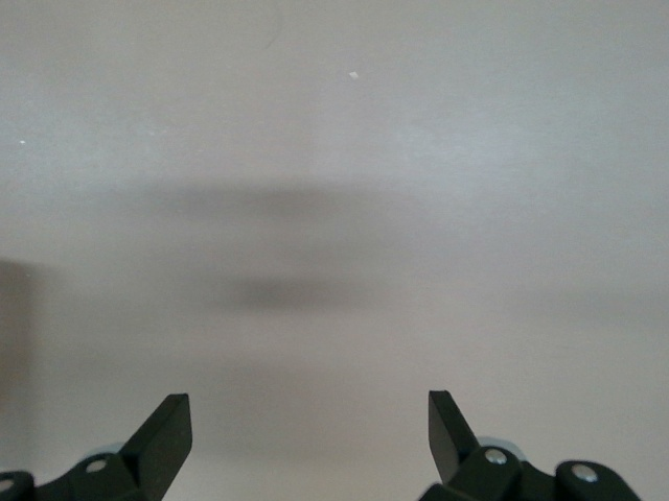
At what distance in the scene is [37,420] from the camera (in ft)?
1.49

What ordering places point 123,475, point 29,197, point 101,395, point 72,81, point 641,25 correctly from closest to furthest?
point 123,475 < point 641,25 < point 72,81 < point 29,197 < point 101,395

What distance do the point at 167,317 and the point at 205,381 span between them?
0.257 ft

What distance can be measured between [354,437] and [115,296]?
289 mm

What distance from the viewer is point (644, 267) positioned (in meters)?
0.36

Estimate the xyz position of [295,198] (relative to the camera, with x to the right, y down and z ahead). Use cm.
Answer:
(-3.9, -5.0, 38.0)

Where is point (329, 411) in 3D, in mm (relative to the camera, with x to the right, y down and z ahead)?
(-8, 166, 418)

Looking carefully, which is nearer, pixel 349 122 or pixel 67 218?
pixel 349 122

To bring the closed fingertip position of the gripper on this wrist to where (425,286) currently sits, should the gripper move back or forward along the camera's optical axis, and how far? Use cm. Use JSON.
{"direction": "forward", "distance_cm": 21.9}

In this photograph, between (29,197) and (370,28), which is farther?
(29,197)

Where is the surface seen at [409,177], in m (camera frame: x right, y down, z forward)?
(0.065, -0.067, 0.366)

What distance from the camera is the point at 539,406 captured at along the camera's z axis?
0.39 m

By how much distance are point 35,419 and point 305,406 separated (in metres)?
0.31

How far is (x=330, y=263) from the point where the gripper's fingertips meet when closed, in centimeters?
23.0

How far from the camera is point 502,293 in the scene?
0.38 m

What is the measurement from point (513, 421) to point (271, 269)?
0.28m

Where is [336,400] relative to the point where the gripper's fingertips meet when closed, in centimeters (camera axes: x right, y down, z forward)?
(1.0, 9.3, 25.1)

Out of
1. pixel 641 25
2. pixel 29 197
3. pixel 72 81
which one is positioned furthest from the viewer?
pixel 29 197

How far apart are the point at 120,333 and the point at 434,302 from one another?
326 millimetres

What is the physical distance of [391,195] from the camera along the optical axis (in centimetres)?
37.1

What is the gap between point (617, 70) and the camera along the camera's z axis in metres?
0.33

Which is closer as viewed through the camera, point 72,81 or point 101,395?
point 72,81

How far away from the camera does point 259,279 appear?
39.8 cm

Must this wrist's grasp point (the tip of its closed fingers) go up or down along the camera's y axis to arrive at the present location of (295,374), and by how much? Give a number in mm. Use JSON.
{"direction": "down", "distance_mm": 65}

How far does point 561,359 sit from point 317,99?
1.098ft

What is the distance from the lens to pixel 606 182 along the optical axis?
35.0 centimetres

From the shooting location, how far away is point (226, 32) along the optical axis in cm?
35.8
